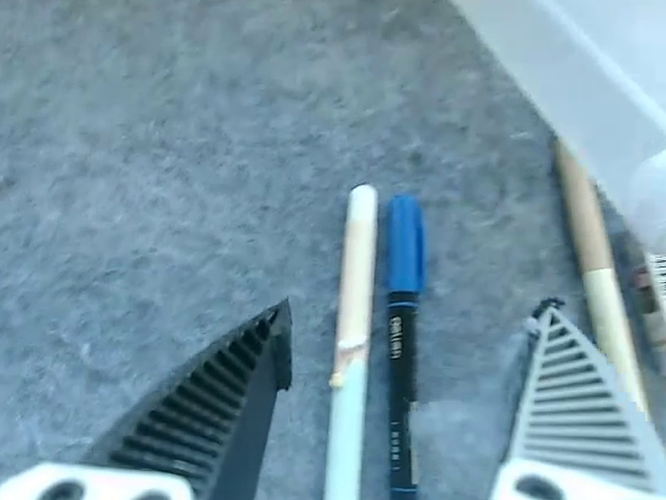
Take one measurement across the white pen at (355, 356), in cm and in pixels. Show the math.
Actual span ≈ 1.2 cm
Edges: (336, 355), (367, 357)
Span in pixels = sqrt((367 - 336)^2 + (357 - 355)^2) = 31 px
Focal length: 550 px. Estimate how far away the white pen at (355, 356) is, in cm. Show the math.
Depth = focal length * actual span / span in pixels = 550 * 1.2 / 31 = 21.3 cm
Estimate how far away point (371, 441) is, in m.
0.203
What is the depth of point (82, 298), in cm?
21.9
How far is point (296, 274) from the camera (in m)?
0.226
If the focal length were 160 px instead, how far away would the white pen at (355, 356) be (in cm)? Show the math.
Depth = focal length * actual span / span in pixels = 160 * 1.2 / 31 = 6.2 cm
